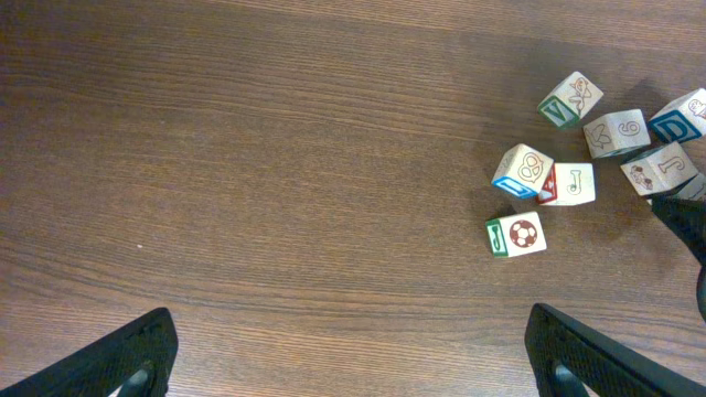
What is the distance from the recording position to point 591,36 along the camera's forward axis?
1.095 feet

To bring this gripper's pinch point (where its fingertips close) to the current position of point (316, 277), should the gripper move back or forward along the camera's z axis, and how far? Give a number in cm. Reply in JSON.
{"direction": "forward", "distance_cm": 19.9}

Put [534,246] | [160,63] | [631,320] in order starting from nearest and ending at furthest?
[534,246] → [631,320] → [160,63]

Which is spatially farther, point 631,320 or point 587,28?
point 587,28

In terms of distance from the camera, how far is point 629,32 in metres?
0.335

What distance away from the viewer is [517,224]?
27.2cm

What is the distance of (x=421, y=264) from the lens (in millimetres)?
297

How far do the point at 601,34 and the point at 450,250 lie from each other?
0.253m

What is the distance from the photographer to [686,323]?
0.292 metres

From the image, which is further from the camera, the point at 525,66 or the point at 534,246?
the point at 525,66

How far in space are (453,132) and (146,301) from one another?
29.5 cm

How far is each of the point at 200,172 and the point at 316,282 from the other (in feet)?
0.448

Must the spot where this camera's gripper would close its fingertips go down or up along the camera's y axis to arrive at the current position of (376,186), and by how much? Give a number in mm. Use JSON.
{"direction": "up", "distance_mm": 45}

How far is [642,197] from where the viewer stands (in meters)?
0.309

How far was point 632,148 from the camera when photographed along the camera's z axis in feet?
0.946

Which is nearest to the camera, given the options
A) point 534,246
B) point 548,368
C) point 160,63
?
point 548,368

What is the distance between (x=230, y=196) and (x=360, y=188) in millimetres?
111

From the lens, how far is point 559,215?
0.305 metres

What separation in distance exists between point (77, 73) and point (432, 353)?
394 millimetres

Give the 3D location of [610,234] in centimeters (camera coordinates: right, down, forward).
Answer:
(22.0, 3.0, 30.3)

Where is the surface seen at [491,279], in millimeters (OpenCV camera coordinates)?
(114, 66, 295)

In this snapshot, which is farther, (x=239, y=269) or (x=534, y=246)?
(x=239, y=269)

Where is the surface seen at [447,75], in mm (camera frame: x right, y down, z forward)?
(85, -113, 325)

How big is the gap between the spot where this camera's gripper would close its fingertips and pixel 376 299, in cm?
20.3

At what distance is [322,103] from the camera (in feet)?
1.045

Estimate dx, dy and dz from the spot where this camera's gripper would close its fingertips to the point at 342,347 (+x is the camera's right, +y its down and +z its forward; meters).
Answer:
(-0.008, 0.085, 0.190)

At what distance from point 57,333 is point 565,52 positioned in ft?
1.641
